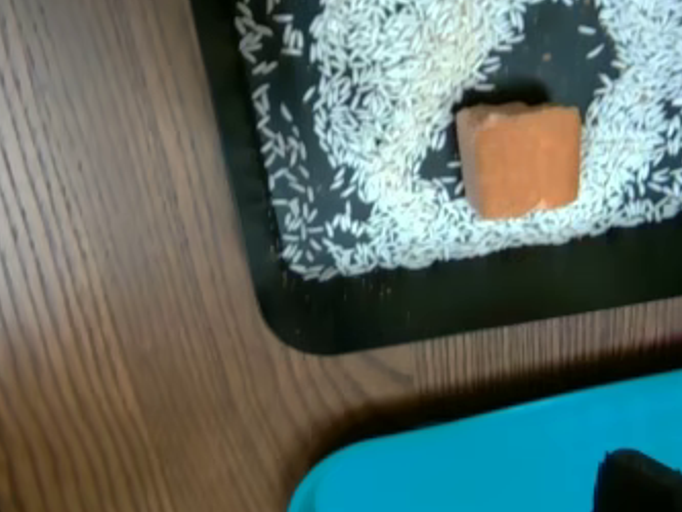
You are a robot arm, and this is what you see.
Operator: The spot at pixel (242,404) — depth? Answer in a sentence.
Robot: The spot at pixel (242,404) lies at roughly 11.5 inches from the camera.
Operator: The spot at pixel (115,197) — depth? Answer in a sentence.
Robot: The spot at pixel (115,197) lies at roughly 9.6 inches from the camera.
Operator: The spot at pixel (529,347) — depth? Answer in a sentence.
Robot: The spot at pixel (529,347) lies at roughly 11.6 inches from the camera.
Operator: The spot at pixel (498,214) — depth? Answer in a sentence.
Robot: The spot at pixel (498,214) lies at roughly 9.4 inches from the camera.
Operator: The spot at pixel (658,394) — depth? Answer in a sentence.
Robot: The spot at pixel (658,394) lies at roughly 12.3 inches from the camera.
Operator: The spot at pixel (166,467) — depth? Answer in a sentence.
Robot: The spot at pixel (166,467) lies at roughly 11.9 inches from the camera.
